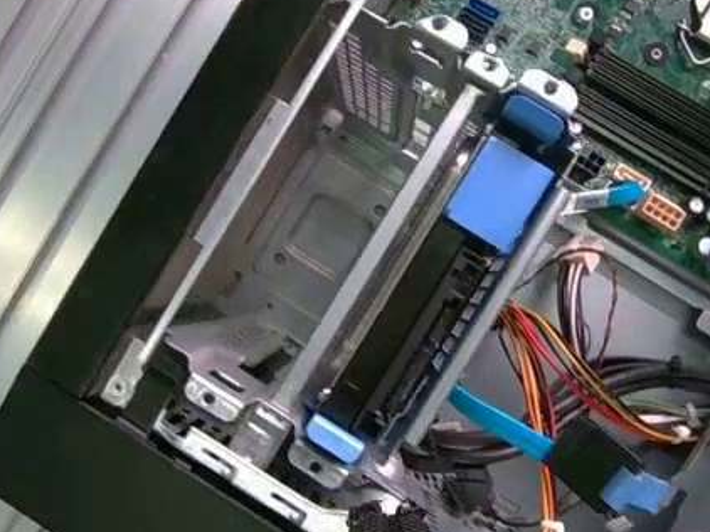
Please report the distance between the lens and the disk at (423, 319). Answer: 7.5 inches
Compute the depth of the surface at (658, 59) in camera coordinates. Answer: 12.8 inches
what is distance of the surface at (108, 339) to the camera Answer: 6.9 inches
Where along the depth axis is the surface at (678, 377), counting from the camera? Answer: 11.0 inches
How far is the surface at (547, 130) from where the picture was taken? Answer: 7.2 inches
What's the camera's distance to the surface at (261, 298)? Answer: 13.5 inches
